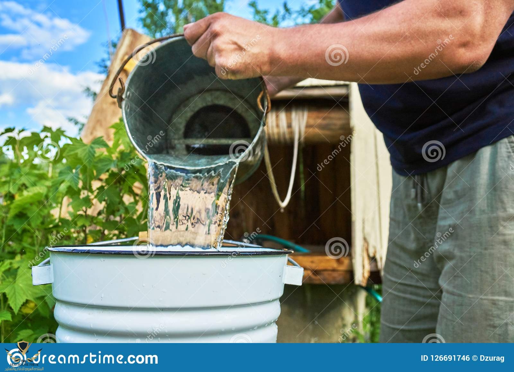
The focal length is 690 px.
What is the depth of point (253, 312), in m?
1.043
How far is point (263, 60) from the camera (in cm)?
104.8
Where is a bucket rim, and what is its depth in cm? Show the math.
Location: (165, 252)
Edges: (46, 248), (292, 252)
Apparent size = sqrt((292 - 46)**2 + (252 - 248)**2) = 246 px
Real size ~ 36.0 cm
Depth = focal length * real size / apparent size = 690 * 36.0 / 246 = 101.0 cm
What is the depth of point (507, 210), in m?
1.078
